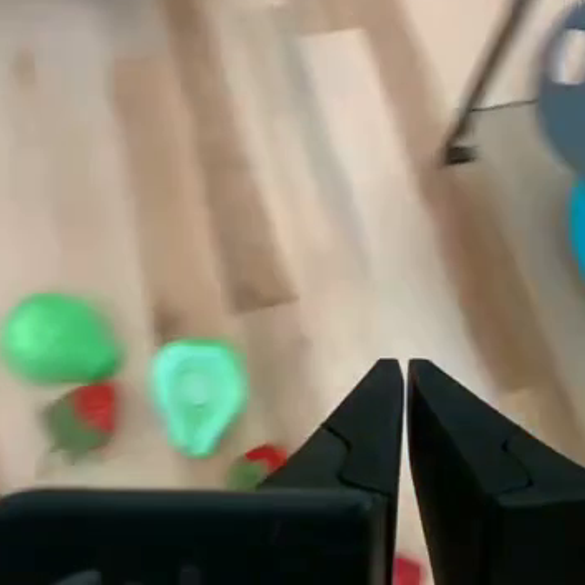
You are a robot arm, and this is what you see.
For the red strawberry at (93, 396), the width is 1.9 centimeters.
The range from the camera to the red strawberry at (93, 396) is 26.7 centimeters.
